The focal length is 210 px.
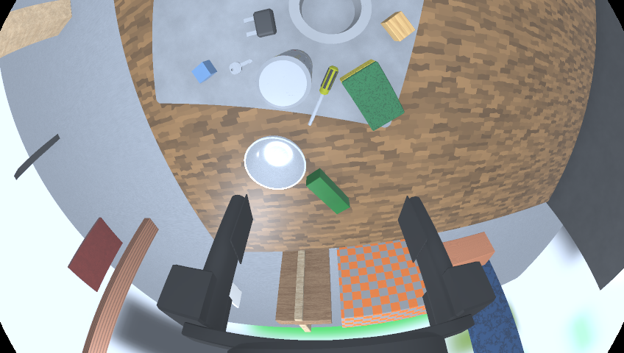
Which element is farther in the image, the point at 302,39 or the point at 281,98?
the point at 302,39

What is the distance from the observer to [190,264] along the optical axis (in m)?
2.11

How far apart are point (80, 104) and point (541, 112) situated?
252.7 centimetres

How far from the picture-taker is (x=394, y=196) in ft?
1.46

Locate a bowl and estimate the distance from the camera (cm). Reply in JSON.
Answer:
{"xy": [275, 162], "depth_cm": 39.3}

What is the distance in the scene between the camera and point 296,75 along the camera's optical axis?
0.18 m

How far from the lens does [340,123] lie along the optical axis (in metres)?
0.35

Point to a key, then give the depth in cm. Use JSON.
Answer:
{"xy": [238, 66], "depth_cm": 28.6}

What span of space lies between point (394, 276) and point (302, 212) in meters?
1.04

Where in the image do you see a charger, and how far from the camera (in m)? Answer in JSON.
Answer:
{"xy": [263, 23], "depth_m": 0.236}

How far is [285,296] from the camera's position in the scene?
51.95 inches

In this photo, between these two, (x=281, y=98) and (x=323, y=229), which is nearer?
(x=281, y=98)

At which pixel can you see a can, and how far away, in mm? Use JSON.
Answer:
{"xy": [285, 79], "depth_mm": 181}

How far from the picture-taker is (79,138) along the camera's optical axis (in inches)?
42.78

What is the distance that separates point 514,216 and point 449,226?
7.253 feet

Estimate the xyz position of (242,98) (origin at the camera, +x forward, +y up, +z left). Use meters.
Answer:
(0.321, 0.127, 0.113)

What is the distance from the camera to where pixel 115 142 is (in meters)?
1.14

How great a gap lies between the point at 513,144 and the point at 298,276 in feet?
4.74

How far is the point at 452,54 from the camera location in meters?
0.26

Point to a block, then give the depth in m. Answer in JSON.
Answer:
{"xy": [397, 26], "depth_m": 0.226}

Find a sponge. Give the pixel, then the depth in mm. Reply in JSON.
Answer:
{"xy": [372, 94], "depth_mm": 283}

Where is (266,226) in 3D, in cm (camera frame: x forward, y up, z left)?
(51.0, -12.4, 11.1)

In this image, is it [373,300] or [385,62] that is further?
[373,300]
